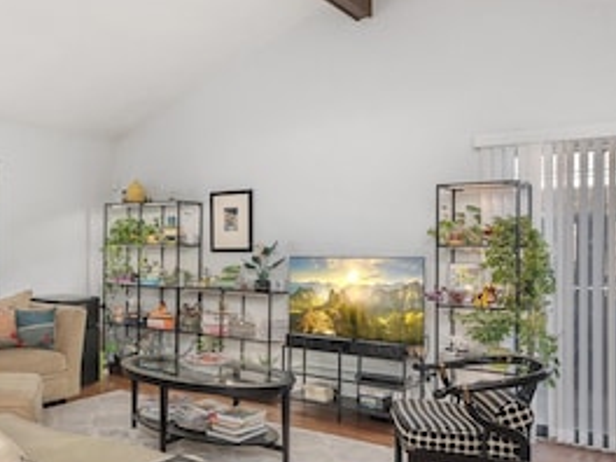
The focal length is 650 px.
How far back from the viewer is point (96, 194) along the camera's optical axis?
6876mm

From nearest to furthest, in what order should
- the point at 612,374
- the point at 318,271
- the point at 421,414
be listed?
1. the point at 421,414
2. the point at 612,374
3. the point at 318,271

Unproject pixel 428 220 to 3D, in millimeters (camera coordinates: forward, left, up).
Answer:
(5492, -880, 74)

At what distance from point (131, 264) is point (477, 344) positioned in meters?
3.45

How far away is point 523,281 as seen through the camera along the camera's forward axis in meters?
4.81

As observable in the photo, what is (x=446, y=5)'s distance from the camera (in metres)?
5.46

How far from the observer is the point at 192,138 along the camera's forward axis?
6.57 metres

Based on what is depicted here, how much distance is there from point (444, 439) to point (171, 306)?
3740 millimetres

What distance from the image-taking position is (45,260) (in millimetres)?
6256

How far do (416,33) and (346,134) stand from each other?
0.94 metres

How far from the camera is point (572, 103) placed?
5027 mm

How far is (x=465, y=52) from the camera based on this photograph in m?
5.39

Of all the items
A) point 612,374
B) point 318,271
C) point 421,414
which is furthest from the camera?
point 318,271

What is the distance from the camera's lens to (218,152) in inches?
253

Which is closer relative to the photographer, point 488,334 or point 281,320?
point 488,334

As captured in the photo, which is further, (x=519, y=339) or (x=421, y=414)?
(x=519, y=339)

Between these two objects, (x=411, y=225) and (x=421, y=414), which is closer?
(x=421, y=414)

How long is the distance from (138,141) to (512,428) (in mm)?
4891

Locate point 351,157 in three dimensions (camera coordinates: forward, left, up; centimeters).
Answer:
(582, -31, 62)

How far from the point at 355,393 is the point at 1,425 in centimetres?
329

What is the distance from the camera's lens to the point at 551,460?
451cm

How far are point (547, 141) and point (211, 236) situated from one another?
3.00 m

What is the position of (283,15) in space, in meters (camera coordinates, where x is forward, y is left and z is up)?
(5.90, 0.27, 1.89)
